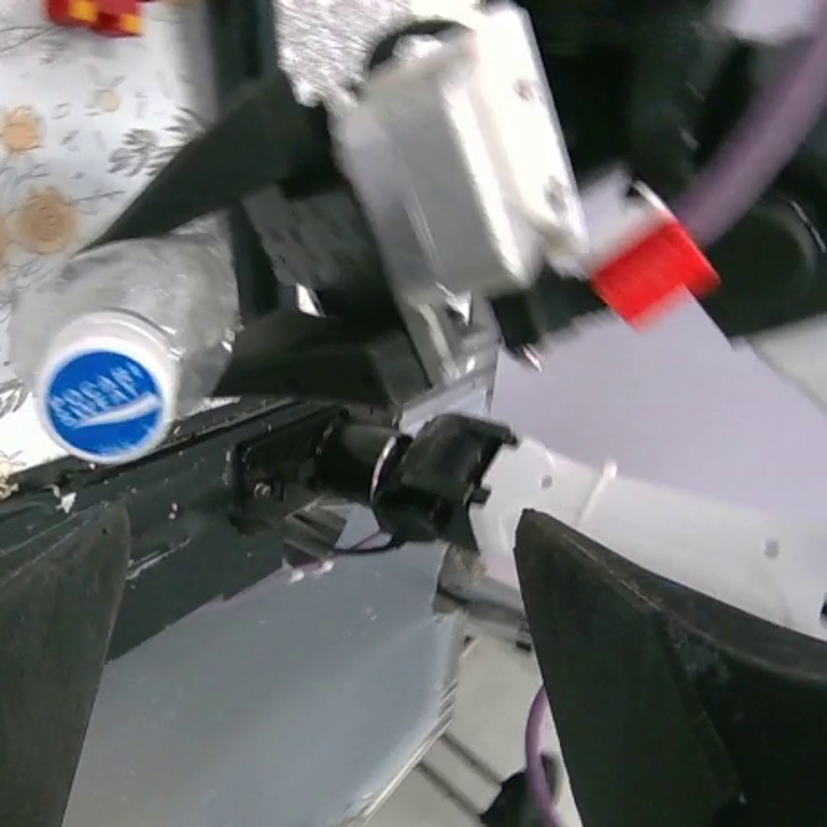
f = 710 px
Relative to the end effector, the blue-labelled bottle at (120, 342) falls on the left.
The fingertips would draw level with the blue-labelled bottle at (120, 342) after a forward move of thirty millimetres.
